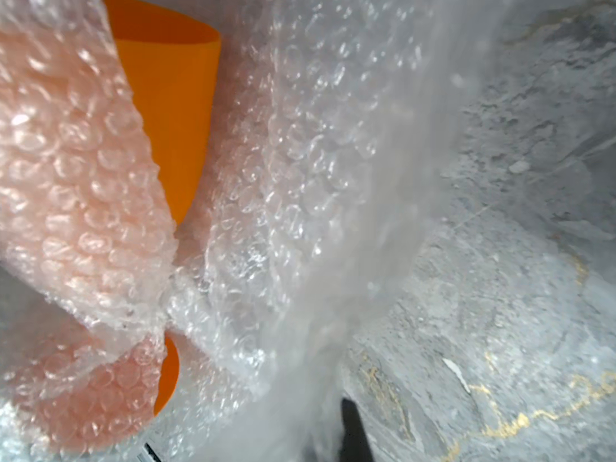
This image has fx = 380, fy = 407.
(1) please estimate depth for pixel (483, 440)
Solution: 14.6 centimetres
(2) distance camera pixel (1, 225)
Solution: 9.2 centimetres
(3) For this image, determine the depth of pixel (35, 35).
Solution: 7.4 centimetres
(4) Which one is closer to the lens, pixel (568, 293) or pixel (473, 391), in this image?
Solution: Pixel (568, 293)
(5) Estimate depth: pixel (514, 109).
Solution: 11.3 centimetres
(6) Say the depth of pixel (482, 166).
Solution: 12.3 centimetres
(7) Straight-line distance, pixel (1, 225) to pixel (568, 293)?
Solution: 15.6 centimetres
